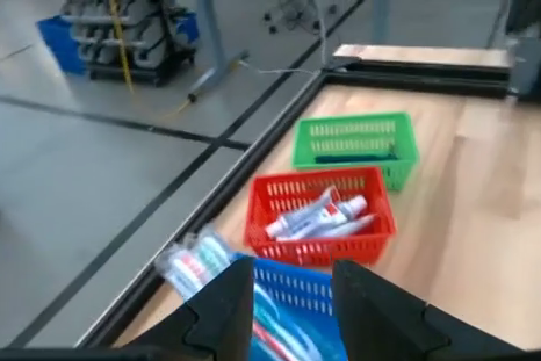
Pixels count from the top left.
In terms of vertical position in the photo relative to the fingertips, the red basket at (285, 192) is further up.
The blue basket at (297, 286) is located 263 millimeters from the end effector's fingertips.
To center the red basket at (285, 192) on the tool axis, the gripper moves 19 millimeters right and 82 millimeters down.
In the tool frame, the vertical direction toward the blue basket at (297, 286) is down.
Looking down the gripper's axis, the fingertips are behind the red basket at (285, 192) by 358 millimeters.
